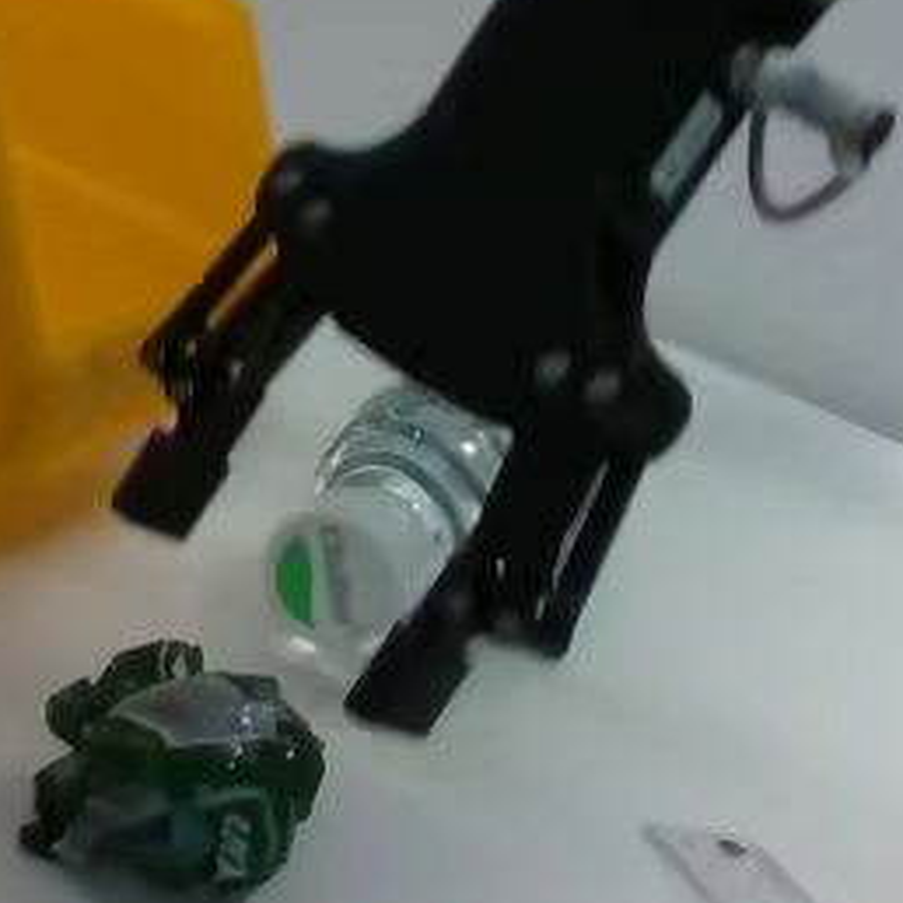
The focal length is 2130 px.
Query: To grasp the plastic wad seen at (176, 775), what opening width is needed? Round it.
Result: ~5 centimetres
